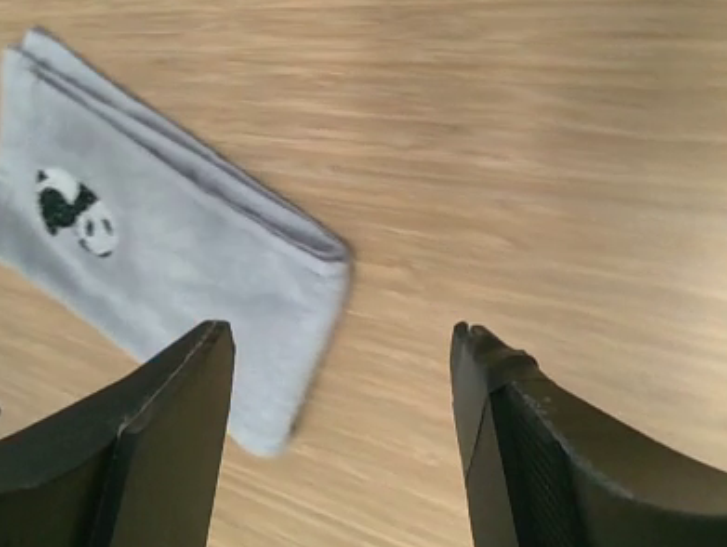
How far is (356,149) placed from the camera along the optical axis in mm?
319

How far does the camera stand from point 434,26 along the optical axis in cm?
28.2

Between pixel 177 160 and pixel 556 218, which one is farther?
pixel 177 160

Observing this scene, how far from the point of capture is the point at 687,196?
0.251 meters

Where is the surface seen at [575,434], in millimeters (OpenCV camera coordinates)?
(26, 19, 89)

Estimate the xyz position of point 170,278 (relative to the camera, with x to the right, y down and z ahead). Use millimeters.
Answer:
(-105, 2, 394)

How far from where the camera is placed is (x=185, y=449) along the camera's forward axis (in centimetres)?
11.0

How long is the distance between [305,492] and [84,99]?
0.249m

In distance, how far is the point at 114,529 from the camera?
0.256 feet

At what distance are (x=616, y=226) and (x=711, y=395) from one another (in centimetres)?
7.1

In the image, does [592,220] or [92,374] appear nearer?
[592,220]

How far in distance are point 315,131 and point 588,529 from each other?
0.911ft

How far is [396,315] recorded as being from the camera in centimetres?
33.5

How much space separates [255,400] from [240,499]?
0.094 m

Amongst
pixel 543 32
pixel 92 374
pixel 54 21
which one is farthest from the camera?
pixel 92 374

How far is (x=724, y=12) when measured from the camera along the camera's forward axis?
22.8cm

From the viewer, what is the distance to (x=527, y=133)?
275 millimetres

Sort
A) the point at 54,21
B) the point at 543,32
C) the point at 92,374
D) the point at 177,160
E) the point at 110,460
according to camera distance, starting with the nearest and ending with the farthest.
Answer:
the point at 110,460
the point at 543,32
the point at 177,160
the point at 54,21
the point at 92,374

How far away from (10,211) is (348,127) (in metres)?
0.250

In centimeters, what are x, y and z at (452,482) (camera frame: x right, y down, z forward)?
(4.2, 9.8, 34.7)

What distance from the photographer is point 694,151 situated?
9.66 inches

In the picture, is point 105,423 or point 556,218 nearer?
point 105,423

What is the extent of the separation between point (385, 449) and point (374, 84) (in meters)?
0.177
